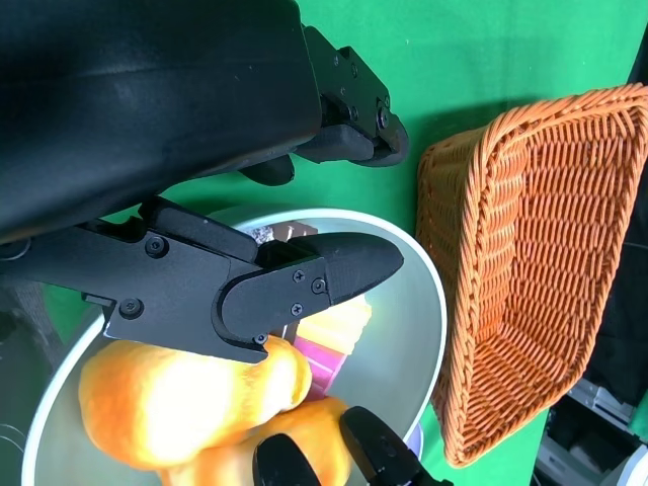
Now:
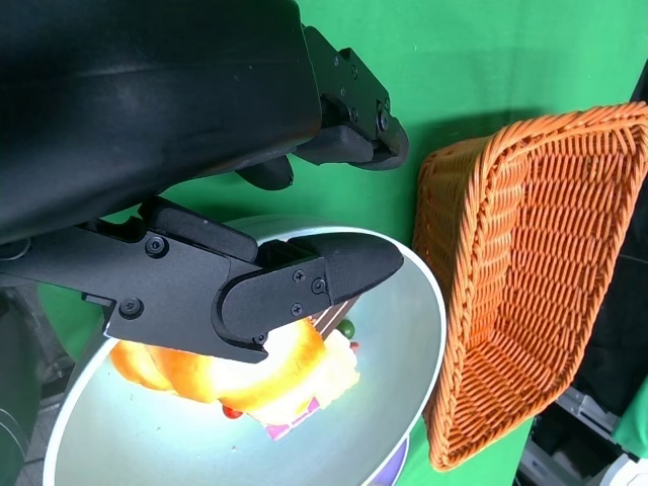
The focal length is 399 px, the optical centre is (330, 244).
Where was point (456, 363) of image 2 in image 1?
[466, 356]
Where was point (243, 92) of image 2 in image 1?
on the gripper
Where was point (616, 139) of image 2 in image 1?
[614, 122]
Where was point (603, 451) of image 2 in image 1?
[621, 443]
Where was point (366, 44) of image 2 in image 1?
[359, 40]
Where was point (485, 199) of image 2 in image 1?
[486, 188]
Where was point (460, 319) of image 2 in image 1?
[467, 311]
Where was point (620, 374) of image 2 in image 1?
[633, 363]
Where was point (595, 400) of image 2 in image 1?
[610, 391]
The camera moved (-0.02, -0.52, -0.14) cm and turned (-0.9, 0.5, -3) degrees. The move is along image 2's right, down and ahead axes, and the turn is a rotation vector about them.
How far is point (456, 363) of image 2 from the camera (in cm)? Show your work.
In image 1: (466, 356)
Lens distortion: small
Corrected for the turn = (466, 356) rotated by (0.9, -0.5, 3) degrees = (456, 356)
Shift in y = 356 − 363 = -7 px, too small to triangulate
Estimated depth ≈ 27.3 cm
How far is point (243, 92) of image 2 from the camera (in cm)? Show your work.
In image 1: it moves with the camera, so can't triangulate
Estimated depth ≈ 7.8 cm
